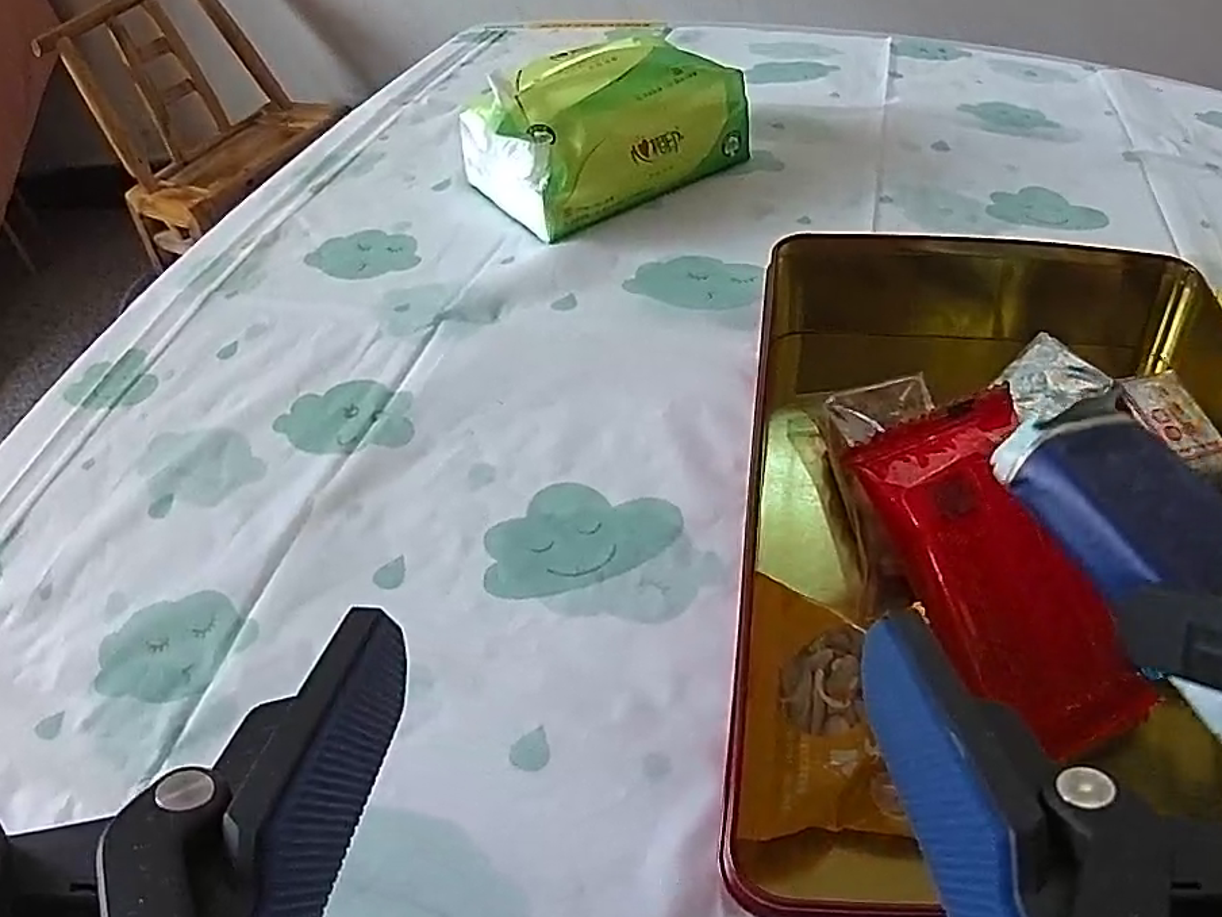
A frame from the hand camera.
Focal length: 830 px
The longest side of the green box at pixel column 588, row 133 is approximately 154 mm.
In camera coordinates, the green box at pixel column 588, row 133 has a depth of 394 mm.
